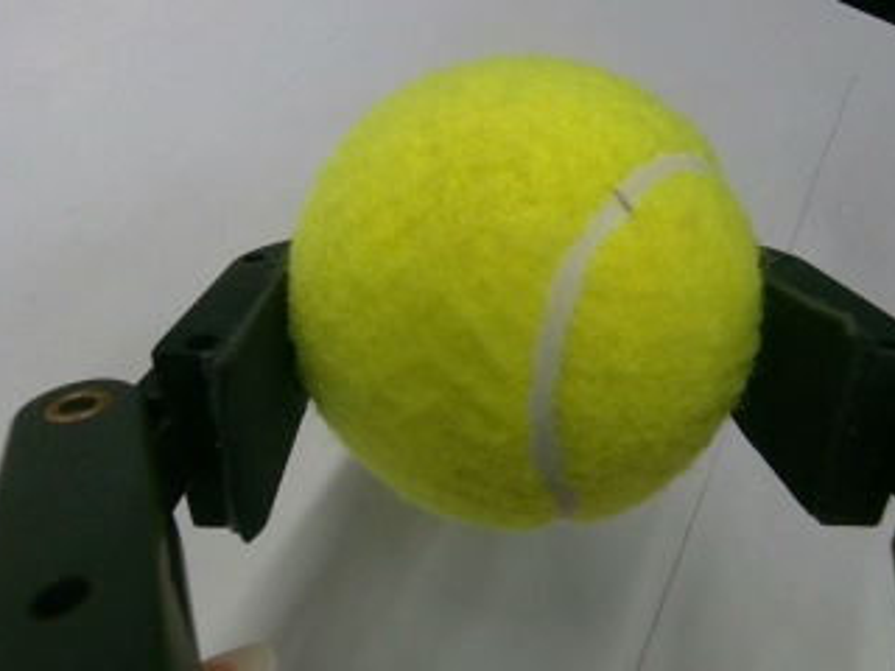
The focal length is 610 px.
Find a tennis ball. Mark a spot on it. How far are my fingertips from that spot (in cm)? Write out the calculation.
Where the fingertips would meet: at (499, 309), depth: about 10.8 cm
Tennis ball: at (524, 289), depth: about 6.9 cm
Ahead = object depth - fingertip depth = 6.9 - 10.8 = -3.9 cm
Right of the fingertips: about 0.1 cm
Down from the fingertips: about -0.1 cm
Straight-line distance = sqrt(ahead^2 + right^2 + down^2) = sqrt((-3.9)^2 + 0.1^2 + (-0.1)^2) = 3.9 cm
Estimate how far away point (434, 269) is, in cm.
7.1
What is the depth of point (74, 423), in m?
0.069
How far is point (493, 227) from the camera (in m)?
0.069
